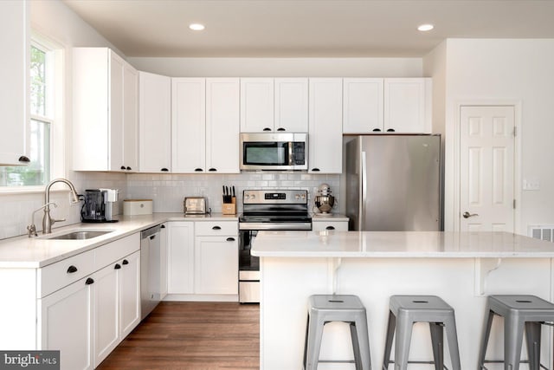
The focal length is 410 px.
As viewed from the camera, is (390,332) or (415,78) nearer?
(390,332)

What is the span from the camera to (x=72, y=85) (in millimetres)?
3477

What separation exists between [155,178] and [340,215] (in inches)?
87.5

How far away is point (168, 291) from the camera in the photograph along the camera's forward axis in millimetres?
4238

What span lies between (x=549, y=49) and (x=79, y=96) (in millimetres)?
4591

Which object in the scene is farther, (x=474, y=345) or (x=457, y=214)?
(x=457, y=214)

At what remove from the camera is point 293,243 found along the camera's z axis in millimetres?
2371

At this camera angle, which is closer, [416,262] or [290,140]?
[416,262]

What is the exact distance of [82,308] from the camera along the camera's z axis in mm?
2359

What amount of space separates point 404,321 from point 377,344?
1.50 feet

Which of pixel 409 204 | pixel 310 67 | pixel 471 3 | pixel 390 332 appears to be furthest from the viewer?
pixel 310 67

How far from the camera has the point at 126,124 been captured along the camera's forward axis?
3.96 m

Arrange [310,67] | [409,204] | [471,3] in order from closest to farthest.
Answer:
[471,3], [409,204], [310,67]

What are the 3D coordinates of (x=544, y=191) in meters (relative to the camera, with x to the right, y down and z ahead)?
(2.76, 0.06, 4.20)

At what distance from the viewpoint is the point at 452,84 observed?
13.7ft

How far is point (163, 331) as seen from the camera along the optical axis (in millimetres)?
3414

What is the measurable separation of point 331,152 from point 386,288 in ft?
7.61

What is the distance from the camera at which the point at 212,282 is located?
4.23 metres

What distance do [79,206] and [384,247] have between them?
2.69 meters

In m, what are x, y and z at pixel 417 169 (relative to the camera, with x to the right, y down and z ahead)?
(1.38, -0.15, 3.99)

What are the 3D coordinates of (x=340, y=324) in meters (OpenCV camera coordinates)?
(0.38, 0.82, 2.40)

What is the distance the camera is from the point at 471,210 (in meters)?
4.17

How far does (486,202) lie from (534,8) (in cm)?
183
